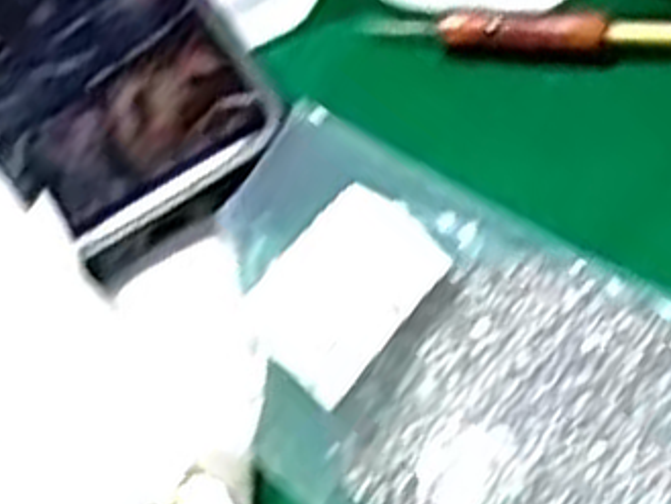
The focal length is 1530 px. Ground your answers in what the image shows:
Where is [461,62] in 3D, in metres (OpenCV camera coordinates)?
(0.034, -0.051, 0.410)

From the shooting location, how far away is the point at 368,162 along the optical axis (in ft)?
1.24

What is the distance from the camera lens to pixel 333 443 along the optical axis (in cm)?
34.2

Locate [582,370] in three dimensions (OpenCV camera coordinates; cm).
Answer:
(5.6, 2.7, 34.6)

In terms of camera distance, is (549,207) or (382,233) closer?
(382,233)

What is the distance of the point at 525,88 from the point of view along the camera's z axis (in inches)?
16.02

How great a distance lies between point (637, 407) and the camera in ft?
1.11

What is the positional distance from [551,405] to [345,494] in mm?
50

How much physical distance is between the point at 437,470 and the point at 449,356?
0.097 ft

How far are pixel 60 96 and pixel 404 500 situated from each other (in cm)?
14.2

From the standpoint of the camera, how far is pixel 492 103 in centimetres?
41.0

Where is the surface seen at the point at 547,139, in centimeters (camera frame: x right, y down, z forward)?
(5.6, -3.0, 40.7)

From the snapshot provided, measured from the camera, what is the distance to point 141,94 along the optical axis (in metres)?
0.39

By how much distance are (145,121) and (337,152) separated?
4.9cm

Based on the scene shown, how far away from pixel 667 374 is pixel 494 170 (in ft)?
0.30

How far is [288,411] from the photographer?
342 mm

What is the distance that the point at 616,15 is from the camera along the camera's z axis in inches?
15.68

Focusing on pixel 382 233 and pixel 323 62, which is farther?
pixel 323 62

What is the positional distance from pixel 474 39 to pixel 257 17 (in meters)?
0.06

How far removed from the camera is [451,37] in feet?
1.34

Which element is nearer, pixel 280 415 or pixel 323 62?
pixel 280 415
